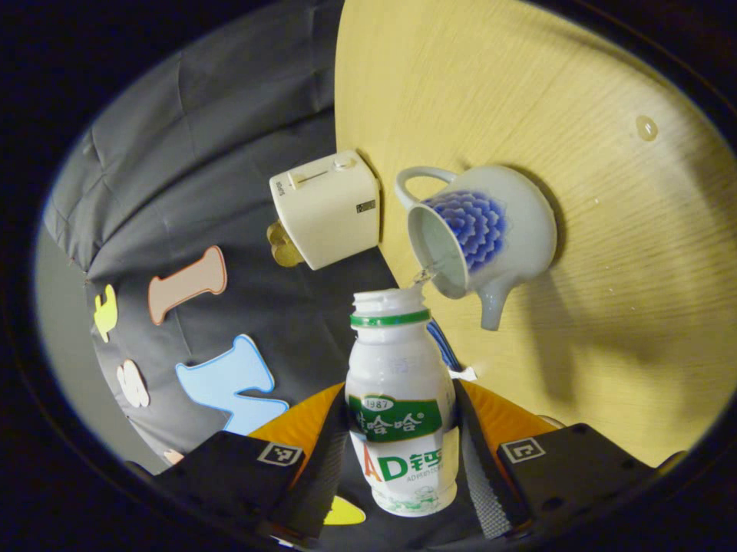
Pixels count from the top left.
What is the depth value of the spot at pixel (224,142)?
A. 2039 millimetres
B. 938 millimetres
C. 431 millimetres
C.
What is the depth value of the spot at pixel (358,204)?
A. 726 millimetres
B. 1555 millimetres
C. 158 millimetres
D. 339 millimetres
D.
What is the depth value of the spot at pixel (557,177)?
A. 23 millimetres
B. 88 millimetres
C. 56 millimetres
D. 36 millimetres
B.
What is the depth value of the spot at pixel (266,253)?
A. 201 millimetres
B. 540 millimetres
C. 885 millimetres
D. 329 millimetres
B.
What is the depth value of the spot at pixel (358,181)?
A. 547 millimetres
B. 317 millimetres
B.
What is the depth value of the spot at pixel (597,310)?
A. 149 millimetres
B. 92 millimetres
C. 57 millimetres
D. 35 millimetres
B.
